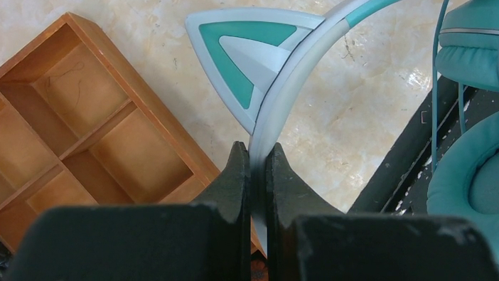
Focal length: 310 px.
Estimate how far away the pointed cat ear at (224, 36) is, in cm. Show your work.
Actual size ≈ 3.9 cm
Endpoints: (190, 15), (279, 71)
Size in pixels = √((279 - 190)² + (71 - 15)²) = 105 px
Depth = focal length · actual size / size in pixels = 310 · 3.9 / 105 = 11.5 cm
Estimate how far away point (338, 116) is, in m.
0.31
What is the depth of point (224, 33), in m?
0.11
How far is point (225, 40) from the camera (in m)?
0.12
